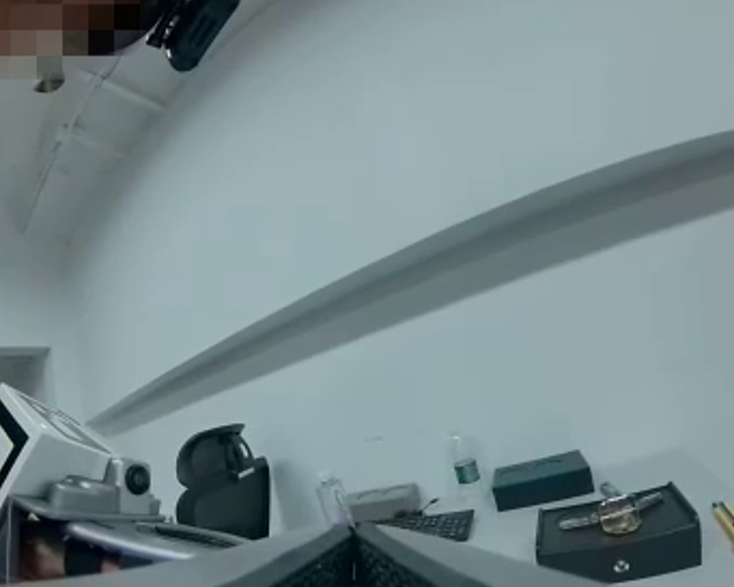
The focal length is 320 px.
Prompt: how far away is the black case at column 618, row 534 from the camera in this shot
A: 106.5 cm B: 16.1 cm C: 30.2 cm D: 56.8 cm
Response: C

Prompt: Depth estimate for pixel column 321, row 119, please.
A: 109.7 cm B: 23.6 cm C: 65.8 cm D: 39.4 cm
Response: A

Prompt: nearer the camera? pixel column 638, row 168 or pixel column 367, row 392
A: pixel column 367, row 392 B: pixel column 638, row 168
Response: B

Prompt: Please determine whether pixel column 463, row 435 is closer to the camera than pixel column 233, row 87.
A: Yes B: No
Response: A

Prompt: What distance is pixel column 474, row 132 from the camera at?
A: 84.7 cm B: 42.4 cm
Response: A

